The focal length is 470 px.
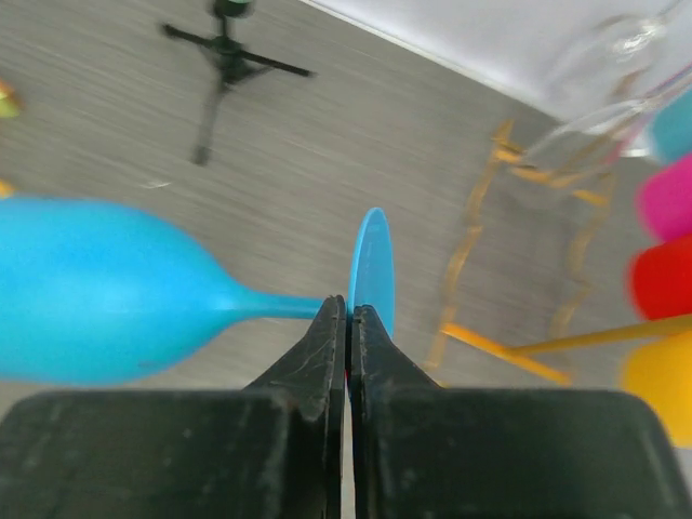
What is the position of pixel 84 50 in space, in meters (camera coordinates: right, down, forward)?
(-0.307, -0.246, 0.555)

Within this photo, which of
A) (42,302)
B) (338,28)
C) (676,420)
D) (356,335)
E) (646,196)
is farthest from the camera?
(338,28)

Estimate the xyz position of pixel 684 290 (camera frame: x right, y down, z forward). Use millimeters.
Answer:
(256, 23, 342)

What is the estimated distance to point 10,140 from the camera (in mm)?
506

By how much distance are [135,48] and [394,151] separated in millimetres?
337

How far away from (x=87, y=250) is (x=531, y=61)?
2.080 feet

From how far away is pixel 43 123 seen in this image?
518 mm

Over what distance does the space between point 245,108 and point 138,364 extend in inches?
18.00

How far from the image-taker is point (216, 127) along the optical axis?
1.821 ft

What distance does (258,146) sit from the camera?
557 millimetres

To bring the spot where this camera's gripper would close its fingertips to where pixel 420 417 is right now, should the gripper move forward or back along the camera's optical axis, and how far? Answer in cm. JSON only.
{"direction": "back", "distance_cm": 11.6}

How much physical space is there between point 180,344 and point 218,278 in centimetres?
2.8

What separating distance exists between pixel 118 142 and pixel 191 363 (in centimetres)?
26.2

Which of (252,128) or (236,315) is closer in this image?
(236,315)

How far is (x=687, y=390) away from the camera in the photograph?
311 millimetres

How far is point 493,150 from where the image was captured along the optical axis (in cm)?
61.6

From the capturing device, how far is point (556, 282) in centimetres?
57.2

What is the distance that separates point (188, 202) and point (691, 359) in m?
0.479

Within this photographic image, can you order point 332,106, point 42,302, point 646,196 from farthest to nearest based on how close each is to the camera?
point 332,106 → point 646,196 → point 42,302

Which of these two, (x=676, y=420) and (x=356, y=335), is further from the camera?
(x=676, y=420)

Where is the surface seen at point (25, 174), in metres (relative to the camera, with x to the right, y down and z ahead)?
(-0.337, -0.089, 0.498)

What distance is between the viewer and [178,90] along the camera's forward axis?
561mm

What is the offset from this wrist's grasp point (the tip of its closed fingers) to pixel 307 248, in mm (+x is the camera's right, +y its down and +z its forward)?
(-44, -30, 379)

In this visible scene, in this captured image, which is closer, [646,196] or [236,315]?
[236,315]

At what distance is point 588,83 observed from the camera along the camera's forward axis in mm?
397

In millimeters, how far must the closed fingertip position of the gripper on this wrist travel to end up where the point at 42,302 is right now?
107

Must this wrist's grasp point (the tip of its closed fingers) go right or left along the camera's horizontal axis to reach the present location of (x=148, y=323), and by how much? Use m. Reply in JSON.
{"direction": "left", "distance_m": 0.071}
